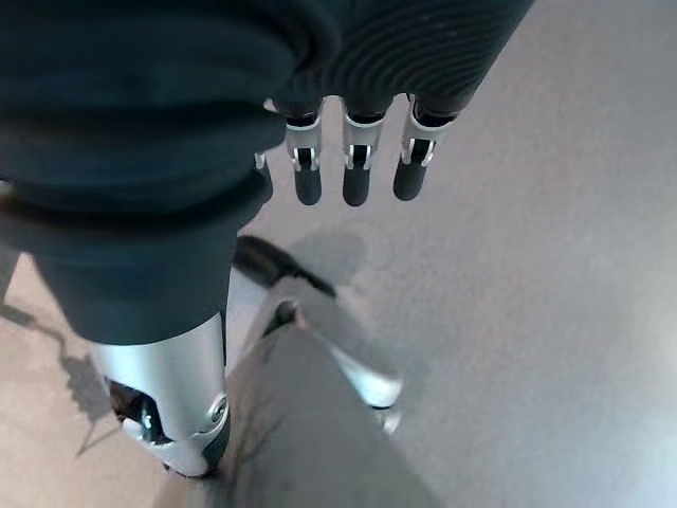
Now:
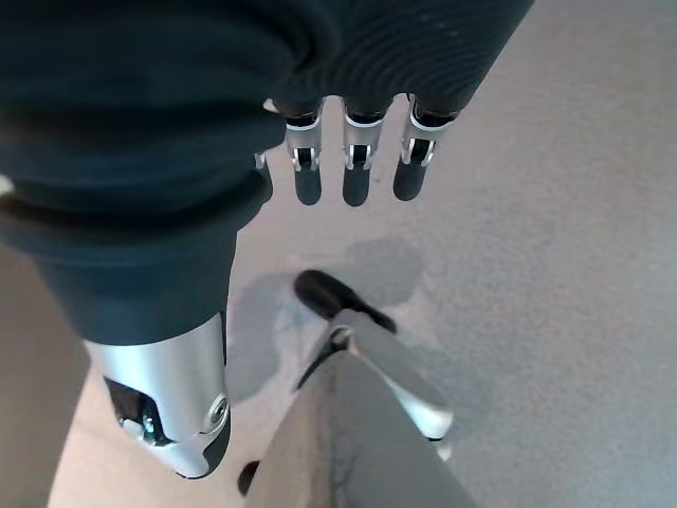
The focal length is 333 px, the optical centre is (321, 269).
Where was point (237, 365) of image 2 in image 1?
hidden
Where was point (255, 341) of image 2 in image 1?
hidden
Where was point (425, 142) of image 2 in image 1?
on the gripper
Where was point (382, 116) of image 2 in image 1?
on the gripper
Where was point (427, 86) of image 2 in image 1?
on the gripper
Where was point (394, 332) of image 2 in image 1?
[333, 297]
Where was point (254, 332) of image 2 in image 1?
hidden
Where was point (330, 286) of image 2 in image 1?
[269, 251]
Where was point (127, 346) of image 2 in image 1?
on the gripper
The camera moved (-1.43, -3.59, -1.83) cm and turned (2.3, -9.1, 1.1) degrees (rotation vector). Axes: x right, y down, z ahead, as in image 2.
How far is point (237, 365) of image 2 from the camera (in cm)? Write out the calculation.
Same point in image 1: hidden, so can't triangulate
Estimated depth ≈ 63.1 cm
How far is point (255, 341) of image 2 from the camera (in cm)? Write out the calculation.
Same point in image 1: hidden, so can't triangulate
Estimated depth ≈ 62.8 cm
